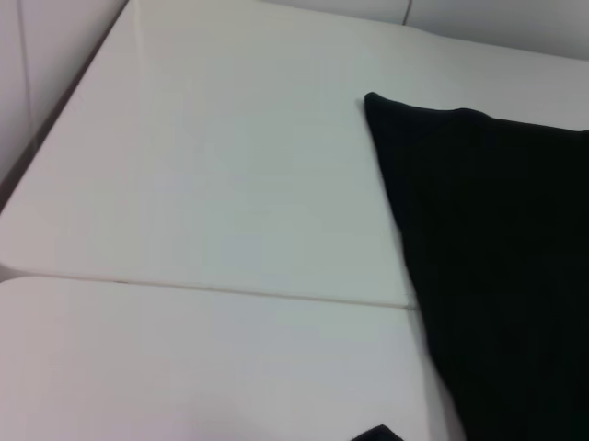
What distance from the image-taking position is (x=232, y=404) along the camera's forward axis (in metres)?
0.269

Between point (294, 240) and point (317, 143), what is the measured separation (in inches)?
5.51

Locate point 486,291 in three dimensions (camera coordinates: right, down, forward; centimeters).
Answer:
(12.8, 4.4, 36.5)

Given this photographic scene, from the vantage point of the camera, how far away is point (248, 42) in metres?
0.638

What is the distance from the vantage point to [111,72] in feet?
1.701

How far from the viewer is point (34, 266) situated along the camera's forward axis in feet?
1.032

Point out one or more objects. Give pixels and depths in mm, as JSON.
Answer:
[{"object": "bench", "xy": [203, 184], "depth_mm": 409}, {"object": "shirt", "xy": [497, 266], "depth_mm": 388}]

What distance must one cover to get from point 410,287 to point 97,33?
440 millimetres

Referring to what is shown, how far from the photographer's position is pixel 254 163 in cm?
44.5

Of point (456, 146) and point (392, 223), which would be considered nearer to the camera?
point (392, 223)

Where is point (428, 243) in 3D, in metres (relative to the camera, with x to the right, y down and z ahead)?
(0.099, 0.014, 0.398)

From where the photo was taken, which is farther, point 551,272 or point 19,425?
point 551,272

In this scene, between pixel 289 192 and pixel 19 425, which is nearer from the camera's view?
pixel 19 425

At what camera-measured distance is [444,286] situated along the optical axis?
36.4 cm

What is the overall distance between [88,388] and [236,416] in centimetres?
7.0

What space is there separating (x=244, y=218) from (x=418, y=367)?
0.499 ft

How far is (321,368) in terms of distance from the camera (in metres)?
0.296

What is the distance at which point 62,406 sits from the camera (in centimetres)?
25.2
